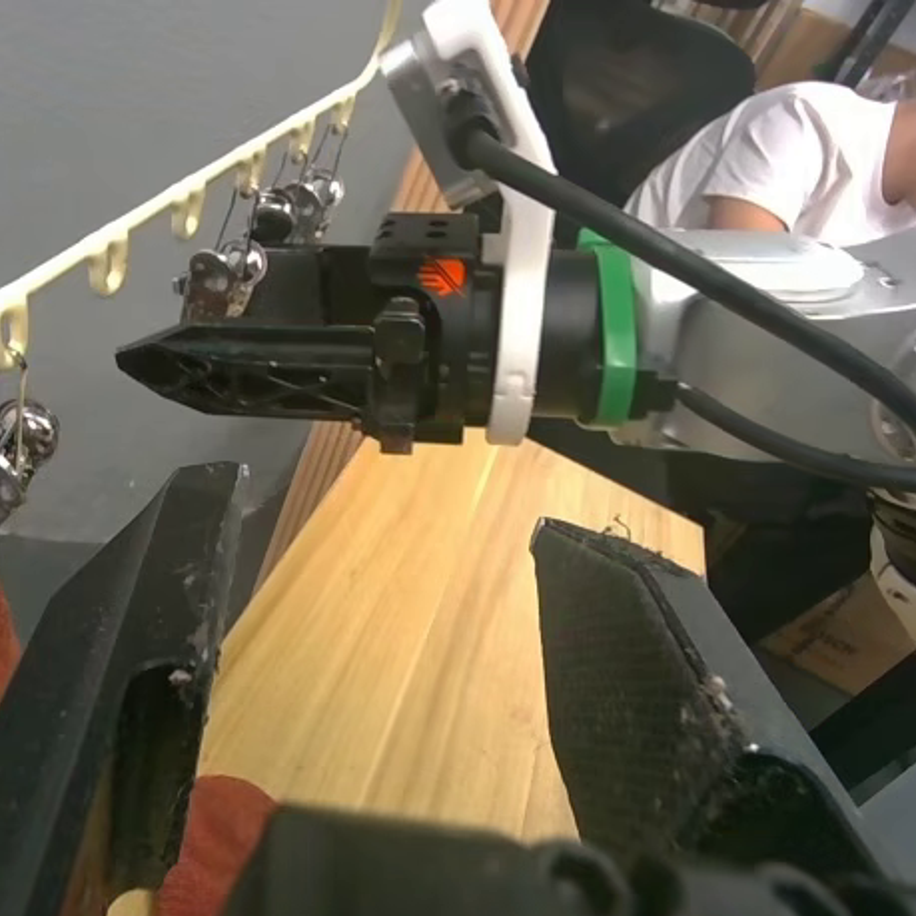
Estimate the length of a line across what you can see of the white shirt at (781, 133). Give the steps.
Physical span ~ 14.7 cm
Edges: (773, 214), (786, 87)
Apparent span = sqrt((786 - 773)**2 + (214 - 87)**2) = 128 px
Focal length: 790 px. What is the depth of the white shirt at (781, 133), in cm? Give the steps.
Distance from the camera = focal length * physical span / apparent span = 790 * 14.7 / 128 = 90.7 cm
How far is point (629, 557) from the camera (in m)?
0.087
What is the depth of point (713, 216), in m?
0.903
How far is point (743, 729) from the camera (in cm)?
6.3
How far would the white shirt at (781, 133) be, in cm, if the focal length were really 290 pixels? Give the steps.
Distance from the camera = focal length * physical span / apparent span = 290 * 14.7 / 128 = 33.3 cm
